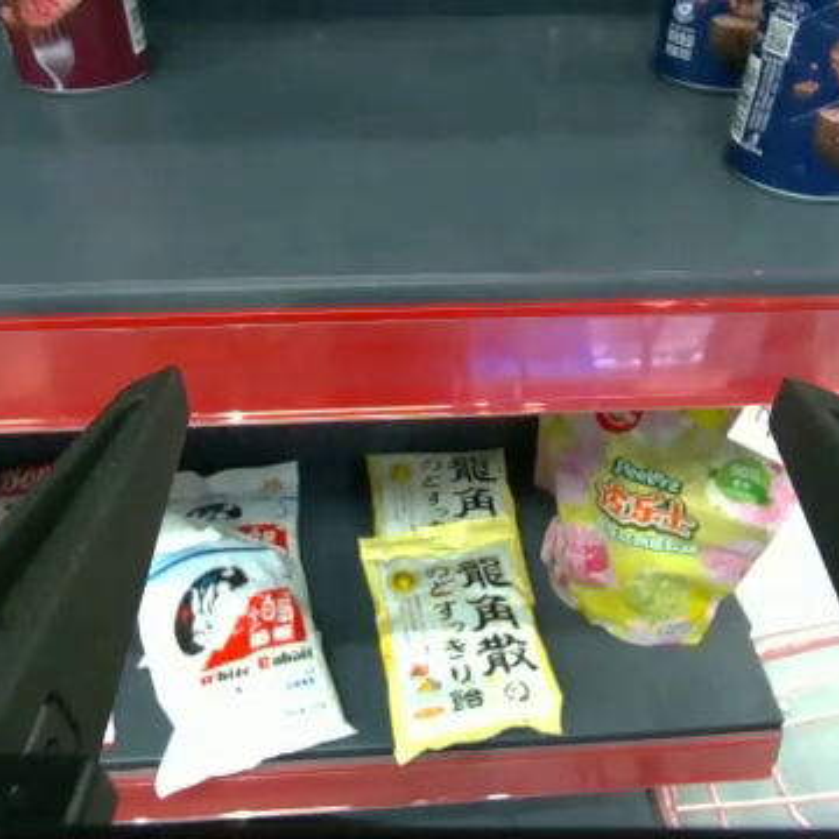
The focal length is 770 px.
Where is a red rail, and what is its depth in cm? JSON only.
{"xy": [383, 362], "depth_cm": 25.9}
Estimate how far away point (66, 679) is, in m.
0.085
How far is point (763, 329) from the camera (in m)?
0.266
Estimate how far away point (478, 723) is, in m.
0.530
